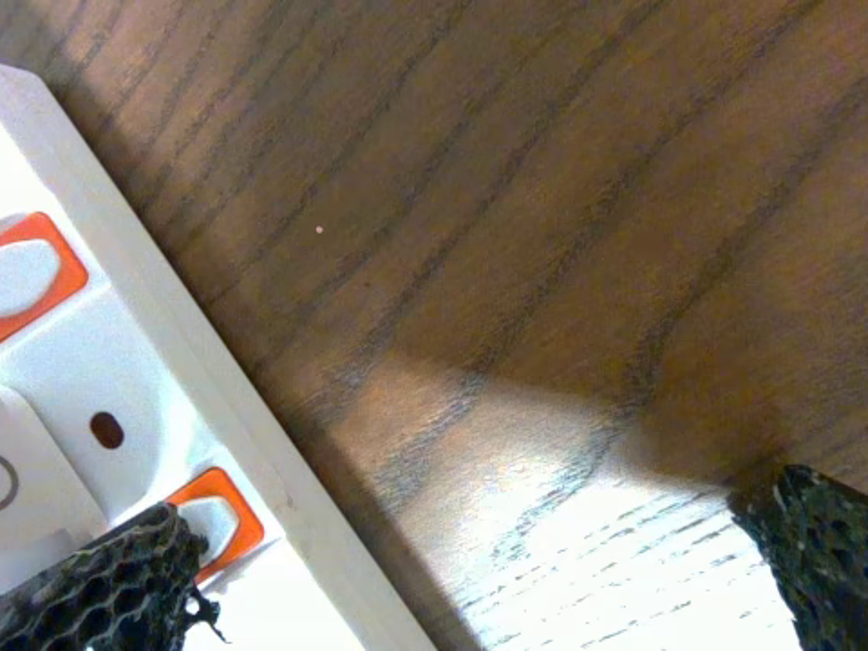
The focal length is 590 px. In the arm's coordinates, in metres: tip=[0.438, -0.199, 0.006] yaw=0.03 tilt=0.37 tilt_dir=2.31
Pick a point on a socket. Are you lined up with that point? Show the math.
Socket: pixel (46, 416)
Where the gripper would land: (473, 497)
Gap right in the image ≈ -0.070 m
Gap up in the image ≈ 0.017 m
Image right, in the arm's axes = (cos(yaw), sin(yaw)) = (cos(0.03), sin(0.03)) = (1.000, 0.030)
Image up, in the arm's axes = (-sin(yaw), cos(yaw)) = (-0.030, 1.000)
Move = gap right × image right + gap up × image up = -0.070 × (1.000, 0.030) + 0.017 × (-0.030, 1.000) = (-0.071, 0.015) m
New position = tip + move = (0.438, -0.199) + (-0.071, 0.015) = (0.367, -0.184) m
Distance to move = √((-0.071)² + 0.015²) = 0.073 m
Lined up (within 0.02 m)? 0.073 ≥ 0.02, so no
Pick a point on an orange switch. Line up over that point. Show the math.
Orange switch: pixel (221, 516)
Where the gripper would land: (473, 497)
Gap right in the image ≈ -0.040 m
Gap up in the image ≈ 0.000 m
Image right, in the arm's axes = (cos(yaw), sin(yaw)) = (cos(0.03), sin(0.03)) = (1.000, 0.030)
Image up, in the arm's axes = (-sin(yaw), cos(yaw)) = (-0.030, 1.000)
Move = gap right × image right + gap up × image up = -0.040 × (1.000, 0.030) + 0.000 × (-0.030, 1.000) = (-0.040, -0.001) m
New position = tip + move = (0.438, -0.199) + (-0.040, -0.001) = (0.398, -0.200) m
Distance to move = √((-0.040)² + (-0.001)²) = 0.040 m
Lined up to begin with (within 0.02 m)? 0.040 ≥ 0.02, so no
